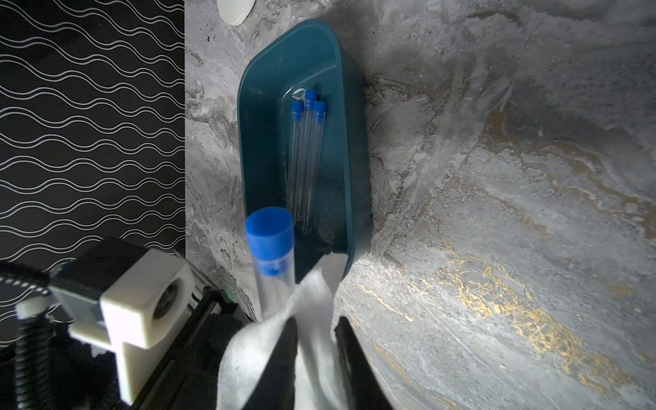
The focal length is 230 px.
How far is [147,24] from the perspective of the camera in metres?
0.543

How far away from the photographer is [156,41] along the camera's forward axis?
56.1 cm

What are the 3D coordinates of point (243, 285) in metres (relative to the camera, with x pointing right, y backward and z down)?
(-0.145, -0.447, 0.153)

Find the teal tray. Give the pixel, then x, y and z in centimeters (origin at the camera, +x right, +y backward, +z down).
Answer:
(294,57), at (-2.7, -26.4, -15.4)

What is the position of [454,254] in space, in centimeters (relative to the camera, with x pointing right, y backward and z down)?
(12.3, -20.7, 4.5)

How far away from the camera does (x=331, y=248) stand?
0.297 m

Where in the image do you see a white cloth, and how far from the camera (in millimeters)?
(312, 319), 86 millimeters

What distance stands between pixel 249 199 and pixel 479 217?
25.4 centimetres

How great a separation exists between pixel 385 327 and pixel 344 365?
8.55 inches

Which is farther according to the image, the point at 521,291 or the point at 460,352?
the point at 460,352

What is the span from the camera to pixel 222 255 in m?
0.492

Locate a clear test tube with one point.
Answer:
[271,248]

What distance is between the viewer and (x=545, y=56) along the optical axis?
16.2 cm

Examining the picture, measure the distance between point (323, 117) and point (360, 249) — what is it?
0.156 meters

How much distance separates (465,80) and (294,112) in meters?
0.192

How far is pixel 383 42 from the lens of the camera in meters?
0.236

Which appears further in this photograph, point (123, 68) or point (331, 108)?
point (123, 68)

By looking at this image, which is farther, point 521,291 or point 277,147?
point 277,147

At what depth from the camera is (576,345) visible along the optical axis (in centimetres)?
16.2

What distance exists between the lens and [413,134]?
223mm
